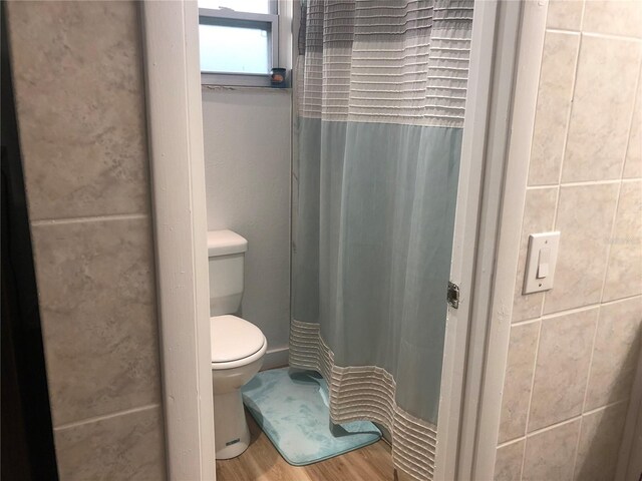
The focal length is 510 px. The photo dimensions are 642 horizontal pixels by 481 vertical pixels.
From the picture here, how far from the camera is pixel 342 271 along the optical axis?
198 centimetres

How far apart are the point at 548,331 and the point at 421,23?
100cm

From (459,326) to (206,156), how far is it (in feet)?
5.24

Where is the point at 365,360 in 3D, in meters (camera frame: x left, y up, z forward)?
(-0.18, -0.47, 2.02)

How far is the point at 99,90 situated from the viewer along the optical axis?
603 mm

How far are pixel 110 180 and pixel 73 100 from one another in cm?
10

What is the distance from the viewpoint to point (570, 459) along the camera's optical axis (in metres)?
1.14

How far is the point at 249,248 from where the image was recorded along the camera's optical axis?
2508 millimetres

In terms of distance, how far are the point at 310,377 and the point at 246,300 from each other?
516mm

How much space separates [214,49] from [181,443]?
1960 millimetres

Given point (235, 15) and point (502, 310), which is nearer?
point (502, 310)

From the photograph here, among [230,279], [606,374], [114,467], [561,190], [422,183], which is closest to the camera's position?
[114,467]

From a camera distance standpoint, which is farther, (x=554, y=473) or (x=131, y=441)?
(x=554, y=473)

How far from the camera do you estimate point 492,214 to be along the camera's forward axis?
0.90m

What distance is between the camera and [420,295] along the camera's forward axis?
159cm

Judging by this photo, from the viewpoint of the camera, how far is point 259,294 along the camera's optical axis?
259cm

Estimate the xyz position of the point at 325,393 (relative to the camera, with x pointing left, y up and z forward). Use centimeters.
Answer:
(-2, -74, 246)

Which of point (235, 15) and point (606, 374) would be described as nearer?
point (606, 374)

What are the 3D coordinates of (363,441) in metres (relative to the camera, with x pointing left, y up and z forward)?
(-0.18, -0.83, 2.12)

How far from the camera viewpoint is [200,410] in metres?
0.75

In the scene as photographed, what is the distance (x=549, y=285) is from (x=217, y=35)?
190 cm

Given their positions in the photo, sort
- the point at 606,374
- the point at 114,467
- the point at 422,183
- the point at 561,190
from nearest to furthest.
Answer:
the point at 114,467 → the point at 561,190 → the point at 606,374 → the point at 422,183

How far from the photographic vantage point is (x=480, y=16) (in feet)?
2.87
